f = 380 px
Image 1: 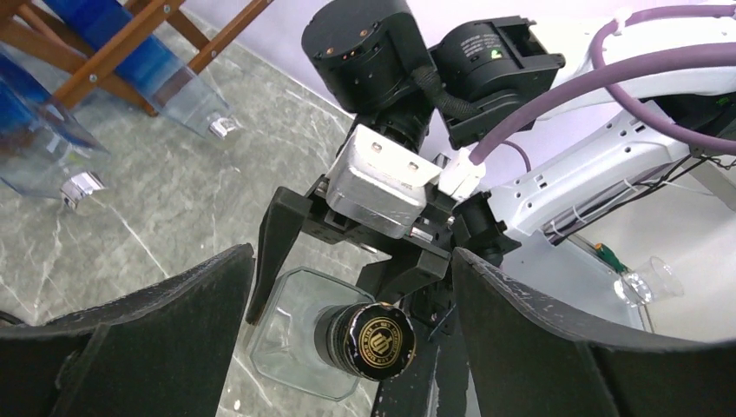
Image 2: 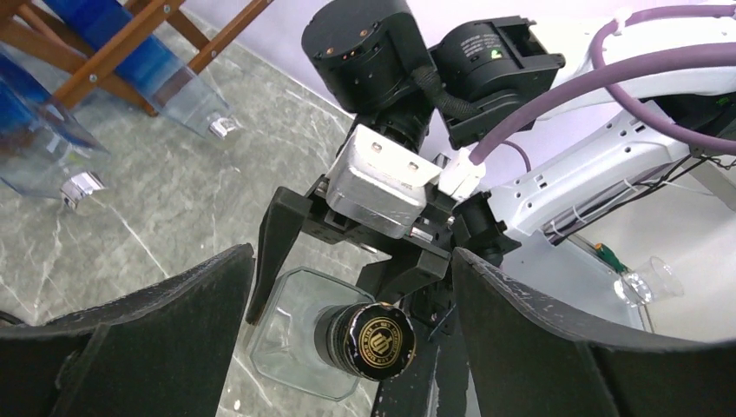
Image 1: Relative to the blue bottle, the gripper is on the right.
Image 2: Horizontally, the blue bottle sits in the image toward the left.
